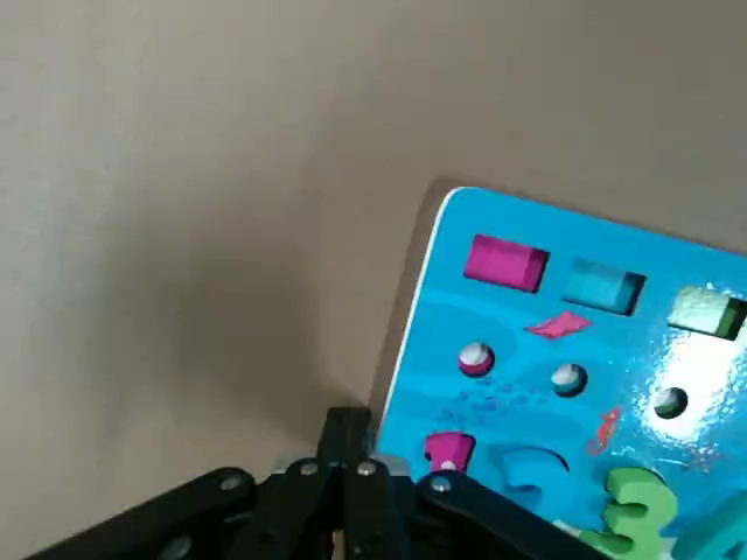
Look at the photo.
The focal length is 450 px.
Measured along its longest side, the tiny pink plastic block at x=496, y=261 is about 1 in.
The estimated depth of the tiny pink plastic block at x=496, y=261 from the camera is 6 in.
